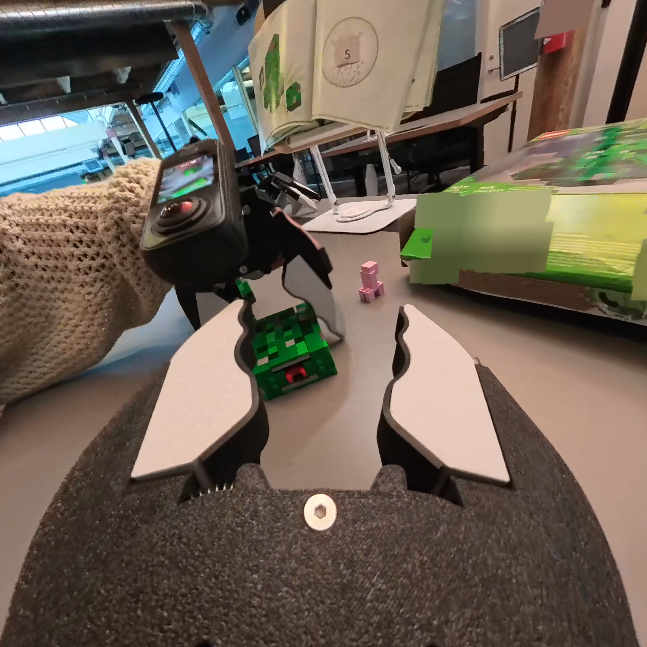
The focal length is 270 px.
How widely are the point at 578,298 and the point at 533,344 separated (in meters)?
0.041

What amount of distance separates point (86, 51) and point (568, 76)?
567.2cm

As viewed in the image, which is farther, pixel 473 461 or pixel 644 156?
pixel 644 156

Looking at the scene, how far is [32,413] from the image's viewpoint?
312 millimetres

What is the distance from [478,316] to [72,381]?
1.563ft

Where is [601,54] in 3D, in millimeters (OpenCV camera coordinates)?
(2299, -2224, 2260)

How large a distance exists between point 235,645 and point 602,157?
39.1cm

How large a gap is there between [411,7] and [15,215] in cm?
51.1

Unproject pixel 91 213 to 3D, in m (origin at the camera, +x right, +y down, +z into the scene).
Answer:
(-0.207, -0.098, 0.243)

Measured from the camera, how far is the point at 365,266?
11.52 inches

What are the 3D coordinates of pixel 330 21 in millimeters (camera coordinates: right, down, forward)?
(10, -438, 395)

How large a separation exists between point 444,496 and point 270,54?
0.662 meters

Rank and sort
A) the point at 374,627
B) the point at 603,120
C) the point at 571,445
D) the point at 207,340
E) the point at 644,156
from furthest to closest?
the point at 603,120 → the point at 644,156 → the point at 571,445 → the point at 207,340 → the point at 374,627

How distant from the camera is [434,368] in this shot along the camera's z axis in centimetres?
8.7

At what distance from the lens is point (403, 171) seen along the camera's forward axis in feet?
12.097

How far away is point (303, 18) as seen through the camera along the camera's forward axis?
427 millimetres

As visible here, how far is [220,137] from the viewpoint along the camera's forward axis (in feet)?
15.938

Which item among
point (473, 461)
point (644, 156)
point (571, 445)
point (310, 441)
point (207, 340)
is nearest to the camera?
point (473, 461)

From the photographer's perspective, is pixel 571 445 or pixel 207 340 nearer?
pixel 207 340

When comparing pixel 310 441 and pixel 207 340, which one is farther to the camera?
pixel 310 441

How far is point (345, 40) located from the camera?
39.3 cm

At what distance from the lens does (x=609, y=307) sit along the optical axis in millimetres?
175

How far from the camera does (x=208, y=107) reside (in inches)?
177.60
